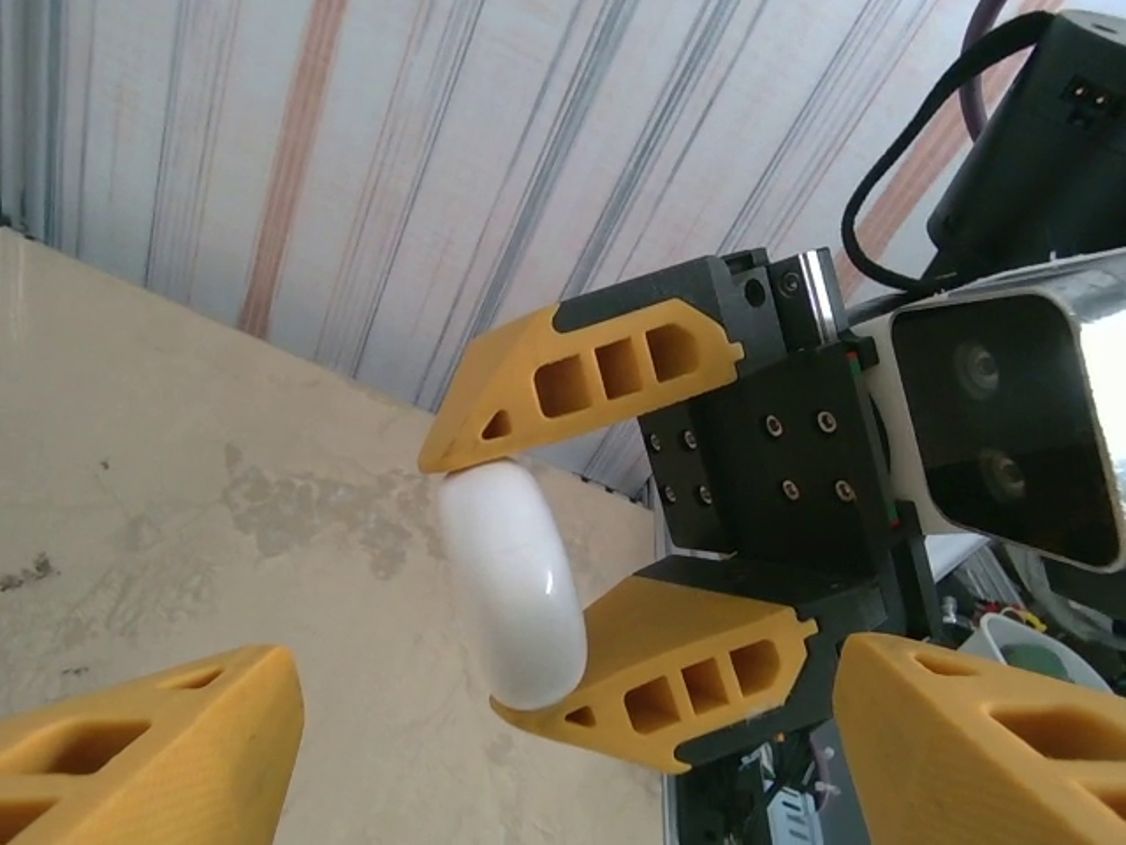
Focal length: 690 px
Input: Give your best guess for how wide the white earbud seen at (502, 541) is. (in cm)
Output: Around 2.0 cm
